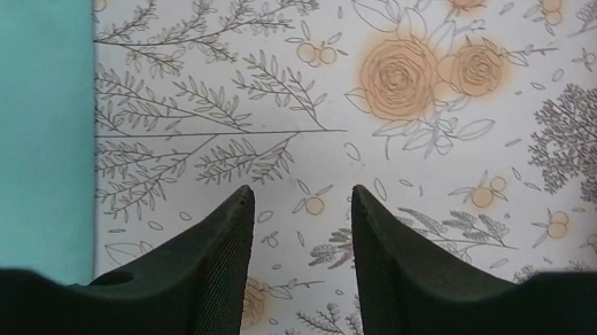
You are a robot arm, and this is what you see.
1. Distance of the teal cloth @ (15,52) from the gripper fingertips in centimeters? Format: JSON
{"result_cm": 15.9}
